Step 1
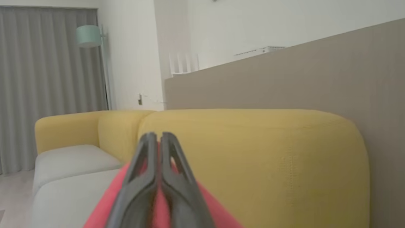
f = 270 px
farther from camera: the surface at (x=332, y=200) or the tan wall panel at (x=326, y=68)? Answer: the tan wall panel at (x=326, y=68)
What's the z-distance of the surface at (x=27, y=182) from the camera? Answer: 8.3ft
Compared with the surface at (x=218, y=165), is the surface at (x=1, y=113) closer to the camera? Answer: no
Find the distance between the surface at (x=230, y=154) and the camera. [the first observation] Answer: 2.7ft
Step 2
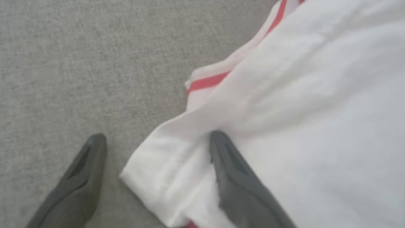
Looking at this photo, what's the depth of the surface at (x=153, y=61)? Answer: 0.4ft
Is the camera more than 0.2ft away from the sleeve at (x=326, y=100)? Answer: yes
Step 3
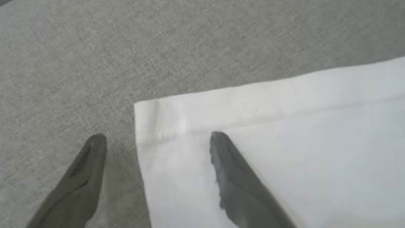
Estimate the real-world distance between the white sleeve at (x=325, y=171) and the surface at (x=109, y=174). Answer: 0.3ft
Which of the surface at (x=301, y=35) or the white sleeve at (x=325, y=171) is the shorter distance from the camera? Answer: the white sleeve at (x=325, y=171)
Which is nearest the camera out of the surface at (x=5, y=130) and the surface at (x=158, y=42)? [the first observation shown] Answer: the surface at (x=158, y=42)
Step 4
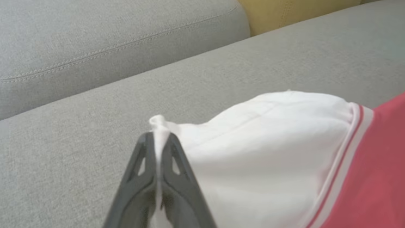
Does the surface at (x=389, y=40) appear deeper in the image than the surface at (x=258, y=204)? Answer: yes
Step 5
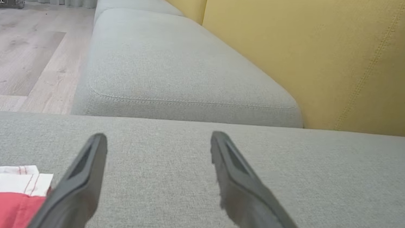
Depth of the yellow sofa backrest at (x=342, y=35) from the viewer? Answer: 2.2ft
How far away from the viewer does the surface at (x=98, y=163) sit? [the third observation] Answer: 0.3ft
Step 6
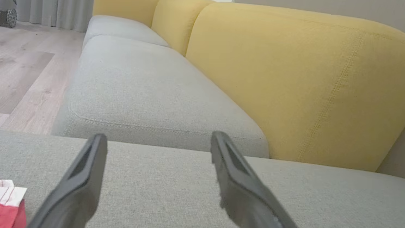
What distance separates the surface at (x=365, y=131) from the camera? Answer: 2.5ft
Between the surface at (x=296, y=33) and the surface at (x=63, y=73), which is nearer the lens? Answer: the surface at (x=296, y=33)
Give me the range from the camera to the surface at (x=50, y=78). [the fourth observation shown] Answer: 1.3ft
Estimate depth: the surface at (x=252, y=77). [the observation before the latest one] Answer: 2.5ft
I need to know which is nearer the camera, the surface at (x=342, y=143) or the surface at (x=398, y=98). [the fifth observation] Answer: the surface at (x=342, y=143)
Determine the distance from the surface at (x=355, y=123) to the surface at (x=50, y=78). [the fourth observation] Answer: 1.3ft
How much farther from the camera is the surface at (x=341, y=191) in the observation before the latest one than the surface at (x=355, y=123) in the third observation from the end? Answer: 0.6ft
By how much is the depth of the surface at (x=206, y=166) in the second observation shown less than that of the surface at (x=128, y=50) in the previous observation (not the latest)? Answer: 2.1ft
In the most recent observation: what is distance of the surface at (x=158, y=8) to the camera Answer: 8.2ft
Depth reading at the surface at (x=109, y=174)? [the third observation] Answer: 0.3ft
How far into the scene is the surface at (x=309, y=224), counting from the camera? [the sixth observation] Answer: 1.2ft
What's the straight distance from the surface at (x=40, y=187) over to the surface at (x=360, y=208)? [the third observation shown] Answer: 0.4ft
